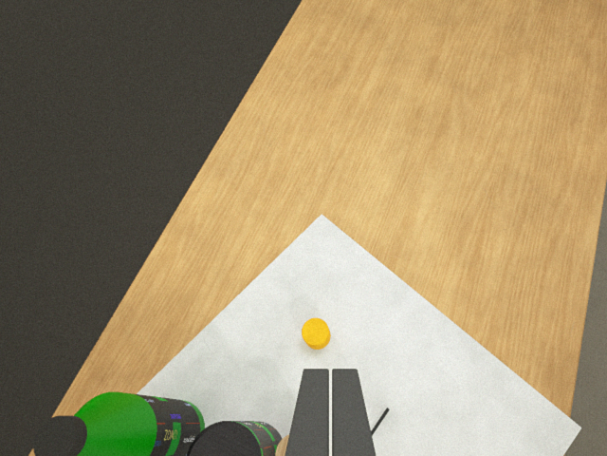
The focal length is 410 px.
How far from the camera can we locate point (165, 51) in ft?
6.351

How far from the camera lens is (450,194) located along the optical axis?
1.836ft

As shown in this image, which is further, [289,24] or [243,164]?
[289,24]

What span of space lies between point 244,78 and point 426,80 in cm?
130.4

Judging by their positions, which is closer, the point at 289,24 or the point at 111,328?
the point at 111,328

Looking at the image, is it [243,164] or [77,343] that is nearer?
[243,164]

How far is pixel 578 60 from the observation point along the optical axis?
2.060 ft

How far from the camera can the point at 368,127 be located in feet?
2.050

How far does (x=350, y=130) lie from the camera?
0.627 meters

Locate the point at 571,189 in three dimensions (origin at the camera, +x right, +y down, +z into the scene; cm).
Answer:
(36.0, -5.2, 53.9)

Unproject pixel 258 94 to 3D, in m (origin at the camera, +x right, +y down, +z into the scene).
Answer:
(-0.073, -0.218, 0.681)

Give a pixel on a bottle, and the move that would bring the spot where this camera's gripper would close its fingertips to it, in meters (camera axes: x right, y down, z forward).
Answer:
[122, 427], offset (-0.150, 0.103, 0.202)

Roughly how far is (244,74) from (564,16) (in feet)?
4.502

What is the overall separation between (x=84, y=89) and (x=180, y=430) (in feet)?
6.208

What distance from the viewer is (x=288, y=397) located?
476 millimetres

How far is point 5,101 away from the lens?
1.926 metres

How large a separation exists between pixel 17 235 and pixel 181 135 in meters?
0.709

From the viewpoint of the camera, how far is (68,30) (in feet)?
6.837

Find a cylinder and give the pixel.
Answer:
[316, 333]
